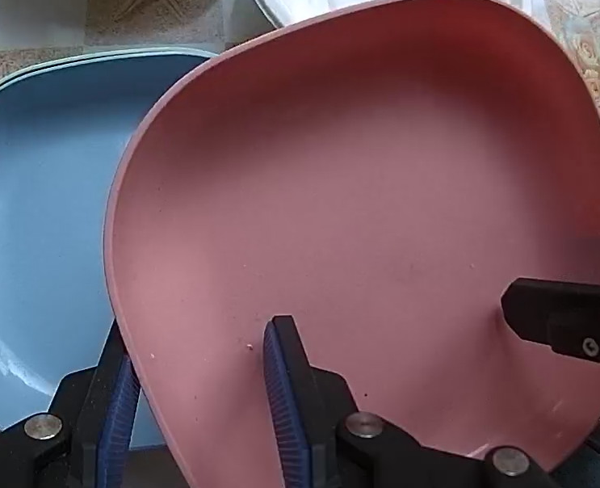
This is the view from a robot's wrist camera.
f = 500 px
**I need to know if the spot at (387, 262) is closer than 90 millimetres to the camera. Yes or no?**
No.

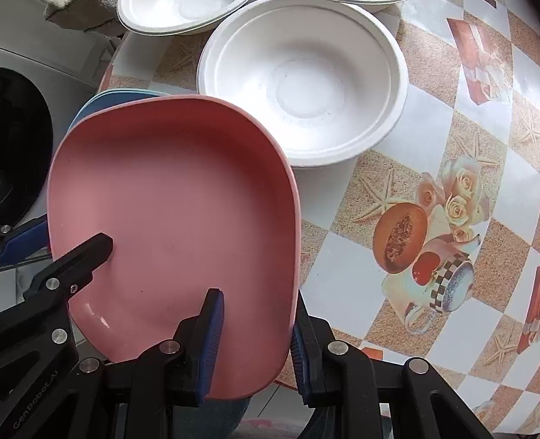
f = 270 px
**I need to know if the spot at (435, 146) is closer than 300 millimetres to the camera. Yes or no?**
Yes.

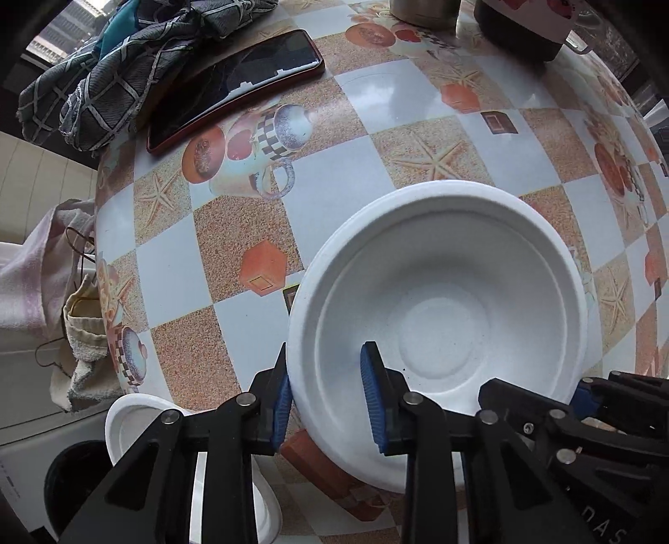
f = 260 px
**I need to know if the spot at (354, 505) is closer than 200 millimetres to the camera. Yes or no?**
Yes.

